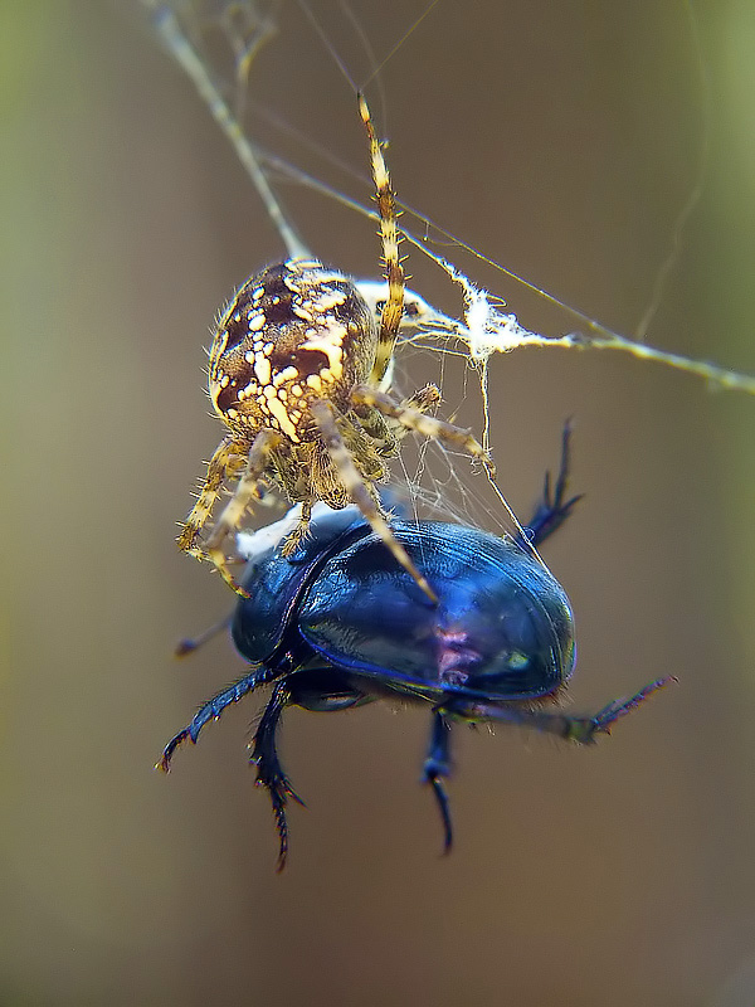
the spider at (313,393) z-depth: 46 mm
the spot at pixel (444,618) z-depth: 37 mm
the beetle at (407,636) z-depth: 37 mm
the spot at pixel (344,640) z-depth: 39 mm
the spot at pixel (373,460) z-depth: 48 mm
the spot at pixel (252,444) z-depth: 49 mm
distance from the spot at pixel (444,618) to the spider at (313,393): 15 mm
